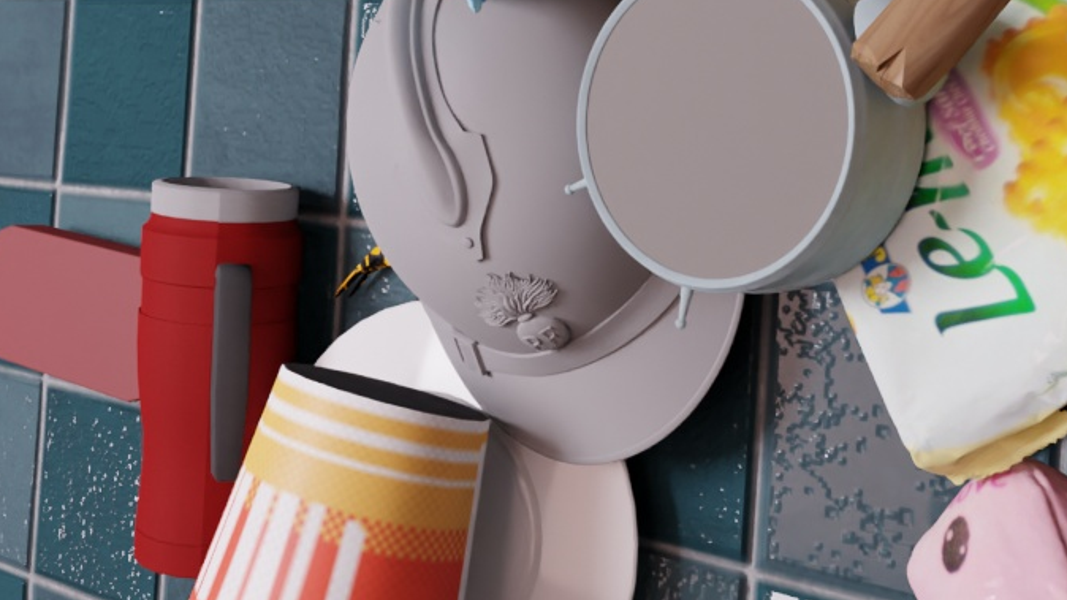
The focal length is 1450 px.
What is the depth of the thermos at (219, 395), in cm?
75.5
